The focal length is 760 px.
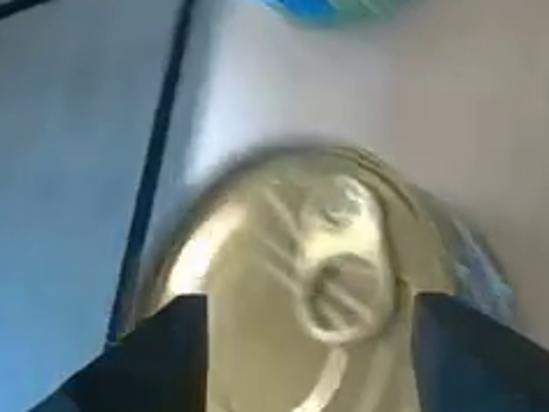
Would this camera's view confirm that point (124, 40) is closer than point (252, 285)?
No

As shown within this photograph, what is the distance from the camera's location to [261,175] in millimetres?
170

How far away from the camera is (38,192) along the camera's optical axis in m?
2.332

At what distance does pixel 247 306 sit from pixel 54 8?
8.762 feet

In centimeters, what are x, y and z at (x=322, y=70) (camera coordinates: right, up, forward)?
(1.3, 3.8, 21.1)

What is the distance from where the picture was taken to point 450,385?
91mm

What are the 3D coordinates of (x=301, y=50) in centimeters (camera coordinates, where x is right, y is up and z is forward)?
(0.8, 4.5, 21.9)

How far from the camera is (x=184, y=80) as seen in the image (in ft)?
6.568

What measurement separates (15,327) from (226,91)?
214.1 cm

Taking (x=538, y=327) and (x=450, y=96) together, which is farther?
(x=450, y=96)

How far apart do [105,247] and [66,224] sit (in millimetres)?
230

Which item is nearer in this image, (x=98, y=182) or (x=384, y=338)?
(x=384, y=338)

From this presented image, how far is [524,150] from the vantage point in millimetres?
164

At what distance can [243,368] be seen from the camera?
0.520 ft

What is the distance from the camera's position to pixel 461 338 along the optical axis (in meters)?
0.089

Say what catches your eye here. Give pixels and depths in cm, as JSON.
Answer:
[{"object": "gold-lidded tin", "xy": [303, 345], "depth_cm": 15.1}]

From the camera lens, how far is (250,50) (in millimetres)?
234

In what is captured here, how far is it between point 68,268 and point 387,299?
6.758 feet
